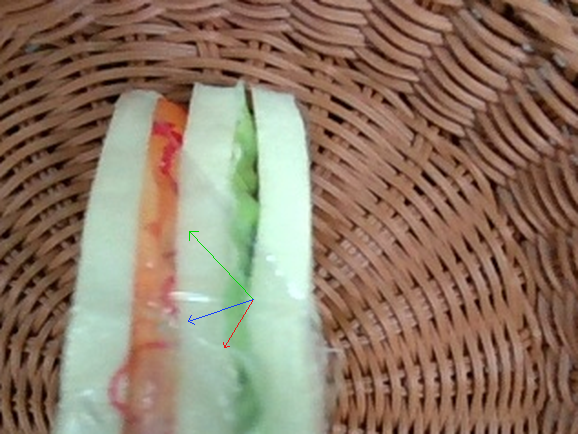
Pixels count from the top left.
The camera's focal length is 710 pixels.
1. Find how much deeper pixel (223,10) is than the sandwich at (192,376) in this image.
5.2 centimeters.
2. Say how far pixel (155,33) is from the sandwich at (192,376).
10.1 centimeters.
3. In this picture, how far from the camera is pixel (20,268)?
20.8 centimeters.
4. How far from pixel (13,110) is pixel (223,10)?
6.5 centimeters.
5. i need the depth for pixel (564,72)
16.6 centimeters.
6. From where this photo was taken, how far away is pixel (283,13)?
19.2 centimeters.
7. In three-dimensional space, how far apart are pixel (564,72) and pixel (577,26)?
1.0 centimeters.
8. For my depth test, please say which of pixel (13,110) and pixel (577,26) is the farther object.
Pixel (13,110).
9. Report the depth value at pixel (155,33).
19.9 centimeters.
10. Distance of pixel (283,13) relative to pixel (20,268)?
10.5 centimeters.
